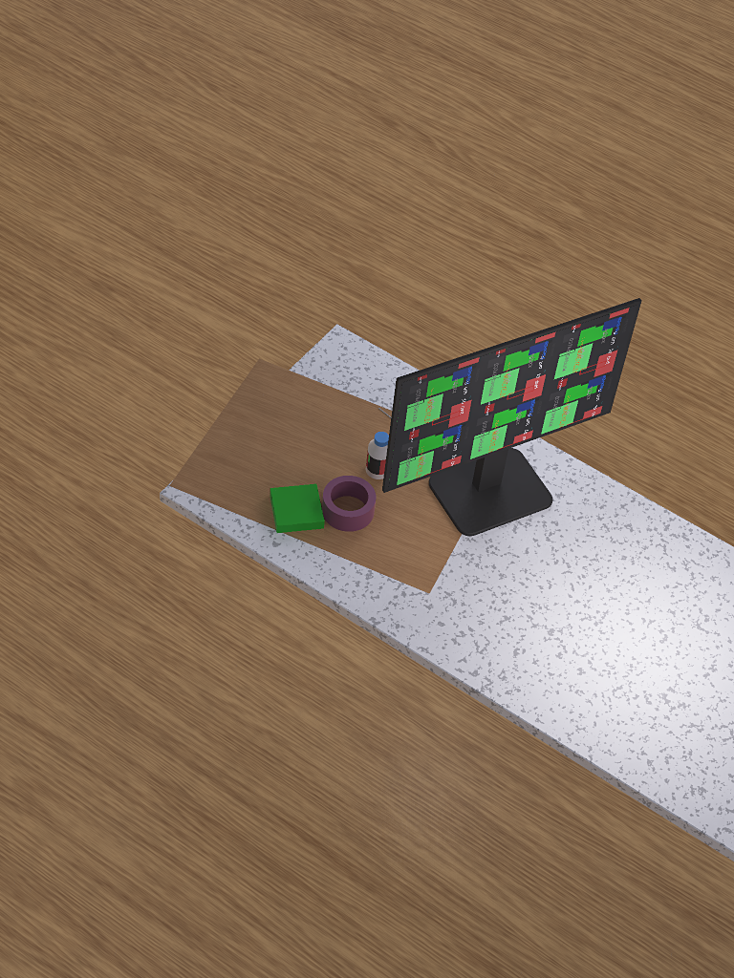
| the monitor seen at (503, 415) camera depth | 3.3 meters |
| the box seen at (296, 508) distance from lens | 3.4 meters |
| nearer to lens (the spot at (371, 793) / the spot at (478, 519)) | the spot at (478, 519) |
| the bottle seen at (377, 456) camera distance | 3.4 meters |
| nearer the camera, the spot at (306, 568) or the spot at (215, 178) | the spot at (306, 568) |
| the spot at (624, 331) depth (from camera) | 3.2 meters |
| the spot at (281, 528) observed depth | 3.3 meters |
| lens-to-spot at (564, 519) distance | 3.4 meters |
